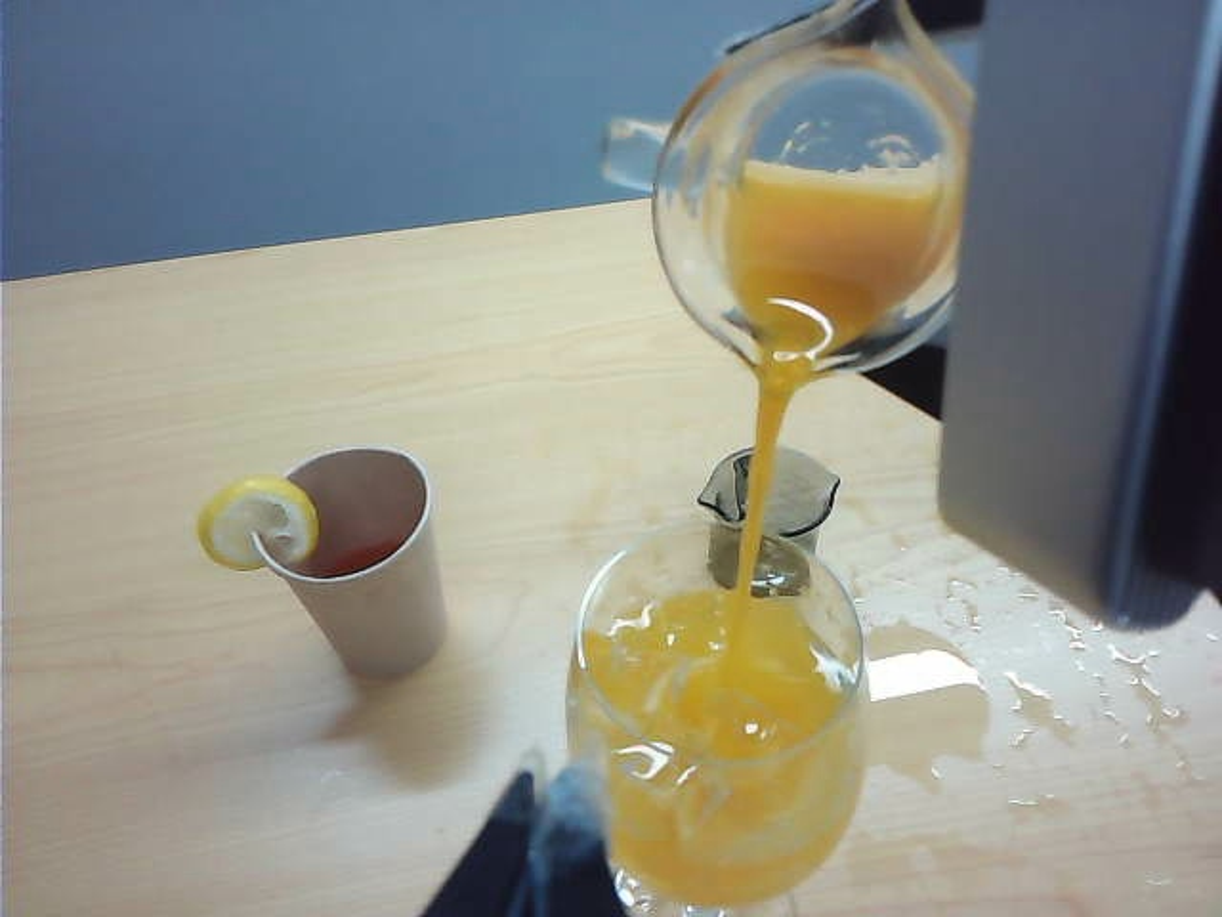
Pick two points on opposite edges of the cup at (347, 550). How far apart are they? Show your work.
Physical size ≈ 10.7 cm
Opposite edges: (335, 451), (362, 675)
Apparent size = √((362 - 335)² + (675 - 451)²) = 226 px
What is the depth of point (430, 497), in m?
0.372
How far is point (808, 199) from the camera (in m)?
0.161
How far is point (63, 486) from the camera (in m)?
0.518
